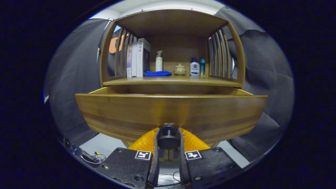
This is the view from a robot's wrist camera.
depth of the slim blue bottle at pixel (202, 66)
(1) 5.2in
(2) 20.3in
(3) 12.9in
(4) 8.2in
(2) 20.3in

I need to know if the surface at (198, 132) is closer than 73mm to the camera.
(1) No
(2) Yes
(1) No

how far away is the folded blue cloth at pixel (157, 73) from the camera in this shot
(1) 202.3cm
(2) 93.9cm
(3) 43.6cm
(3) 43.6cm

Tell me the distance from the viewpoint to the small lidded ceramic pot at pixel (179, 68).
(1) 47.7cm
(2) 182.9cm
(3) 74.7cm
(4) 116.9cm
(1) 47.7cm

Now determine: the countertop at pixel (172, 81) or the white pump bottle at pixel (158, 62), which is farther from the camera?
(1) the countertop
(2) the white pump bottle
(2) the white pump bottle

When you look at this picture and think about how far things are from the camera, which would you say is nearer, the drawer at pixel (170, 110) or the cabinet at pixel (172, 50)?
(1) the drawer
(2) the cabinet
(1) the drawer

